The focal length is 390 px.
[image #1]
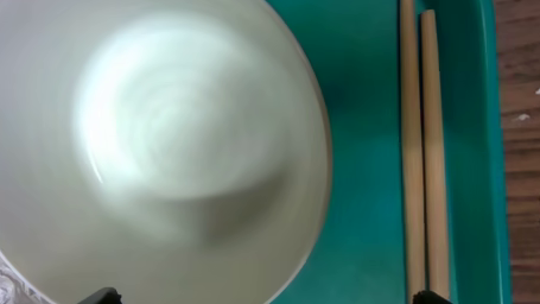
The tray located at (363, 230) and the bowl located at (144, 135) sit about 3.7 in from each other.
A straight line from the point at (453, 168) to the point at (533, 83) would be 1.6 in long.
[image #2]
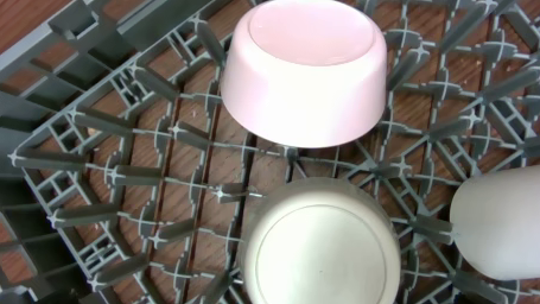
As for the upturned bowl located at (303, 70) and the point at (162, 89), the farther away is the point at (162, 89).
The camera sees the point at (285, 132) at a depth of 9.2 in.
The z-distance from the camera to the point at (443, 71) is 12.6 in.
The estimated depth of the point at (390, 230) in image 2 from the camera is 9.3 in.
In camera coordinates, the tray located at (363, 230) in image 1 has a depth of 6.1 in.
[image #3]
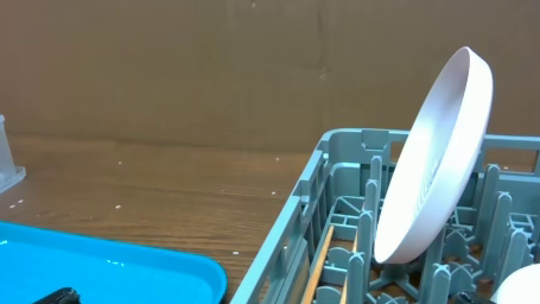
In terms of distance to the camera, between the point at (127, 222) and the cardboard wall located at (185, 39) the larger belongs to the cardboard wall located at (185, 39).
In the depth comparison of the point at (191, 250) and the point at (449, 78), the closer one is the point at (449, 78).
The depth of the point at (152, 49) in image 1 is 5.4 in.
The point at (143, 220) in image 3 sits 19.1 in from the camera.
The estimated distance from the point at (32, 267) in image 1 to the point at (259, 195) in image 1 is 3.2 in.
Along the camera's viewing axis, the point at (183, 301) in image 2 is 13.0 in out.
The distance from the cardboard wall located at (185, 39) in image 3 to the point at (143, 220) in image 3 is 12.2 in.
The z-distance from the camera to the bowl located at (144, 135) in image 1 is 5.9 in.
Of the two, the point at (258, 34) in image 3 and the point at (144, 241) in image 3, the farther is the point at (258, 34) in image 3.
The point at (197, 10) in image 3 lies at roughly 24.0 in from the camera.
